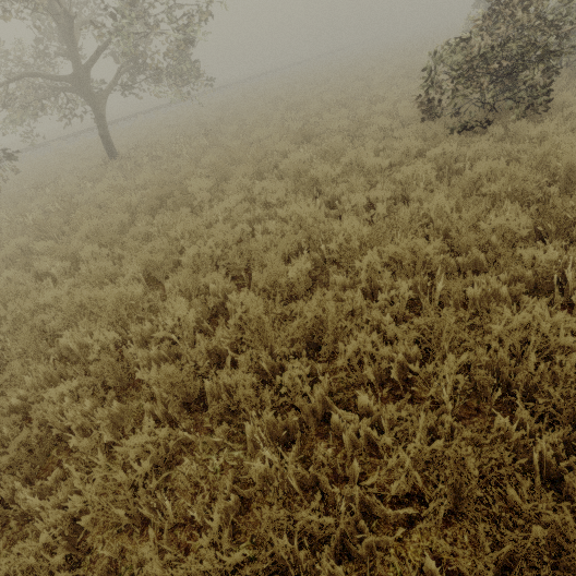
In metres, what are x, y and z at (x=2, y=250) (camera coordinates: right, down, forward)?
(-6.60, -0.89, 7.81)

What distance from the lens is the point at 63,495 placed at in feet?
9.80

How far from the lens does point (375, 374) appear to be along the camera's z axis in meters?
3.47

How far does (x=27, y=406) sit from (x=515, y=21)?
11.1 metres

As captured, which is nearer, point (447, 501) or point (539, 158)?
point (447, 501)

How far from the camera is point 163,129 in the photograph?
19.8 meters

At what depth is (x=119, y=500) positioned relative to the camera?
2.87 metres

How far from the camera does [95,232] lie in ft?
25.1

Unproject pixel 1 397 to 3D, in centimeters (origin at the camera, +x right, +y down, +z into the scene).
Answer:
(-346, 131, 420)

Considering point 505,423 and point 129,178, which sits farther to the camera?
point 129,178

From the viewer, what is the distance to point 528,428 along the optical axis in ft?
8.50

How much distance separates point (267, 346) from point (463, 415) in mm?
1955

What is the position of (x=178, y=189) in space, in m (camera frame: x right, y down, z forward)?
(-2.88, -2.60, 8.89)

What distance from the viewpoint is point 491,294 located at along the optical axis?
3.94 meters

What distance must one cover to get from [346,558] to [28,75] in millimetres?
16767

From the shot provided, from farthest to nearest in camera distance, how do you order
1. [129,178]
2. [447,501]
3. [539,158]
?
[129,178], [539,158], [447,501]

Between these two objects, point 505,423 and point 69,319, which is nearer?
point 505,423

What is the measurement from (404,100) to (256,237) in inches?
337

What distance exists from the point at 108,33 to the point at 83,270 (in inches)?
342

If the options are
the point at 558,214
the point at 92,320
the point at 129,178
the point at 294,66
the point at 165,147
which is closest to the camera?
the point at 558,214

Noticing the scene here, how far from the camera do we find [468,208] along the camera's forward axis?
557 centimetres

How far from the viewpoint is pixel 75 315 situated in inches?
203

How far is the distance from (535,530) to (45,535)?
10.0ft
